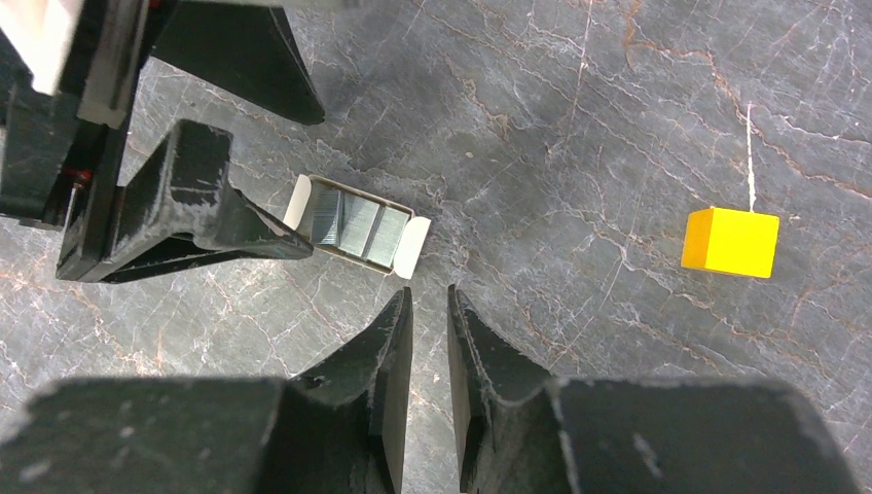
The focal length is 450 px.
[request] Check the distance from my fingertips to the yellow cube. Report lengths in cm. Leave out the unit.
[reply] 12.6
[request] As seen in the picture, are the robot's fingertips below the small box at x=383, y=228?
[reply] yep
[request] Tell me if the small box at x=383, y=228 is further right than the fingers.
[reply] nope
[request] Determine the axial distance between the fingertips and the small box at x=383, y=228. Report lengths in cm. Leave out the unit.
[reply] 5.6
